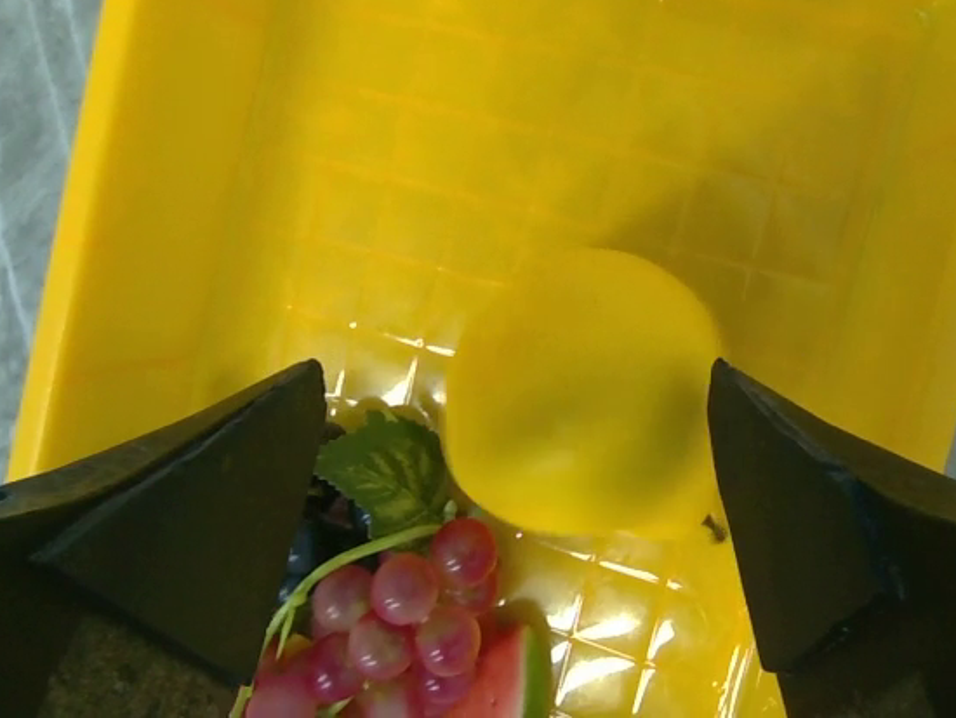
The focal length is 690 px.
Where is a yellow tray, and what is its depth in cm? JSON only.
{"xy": [193, 145], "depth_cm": 22.0}
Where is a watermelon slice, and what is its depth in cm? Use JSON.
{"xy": [511, 675], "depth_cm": 21.7}
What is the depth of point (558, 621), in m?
0.233
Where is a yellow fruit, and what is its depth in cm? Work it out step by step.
Position in the image: (576, 397)
Edges: (563, 535), (597, 249)
Size in pixels = sqrt((597 - 563)**2 + (535 - 249)**2) = 288 px
True size ~ 7.1 cm
Distance from the camera = focal length * true size / size in pixels = 690 * 7.1 / 288 = 17.0 cm
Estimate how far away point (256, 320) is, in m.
0.251
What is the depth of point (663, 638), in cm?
22.7
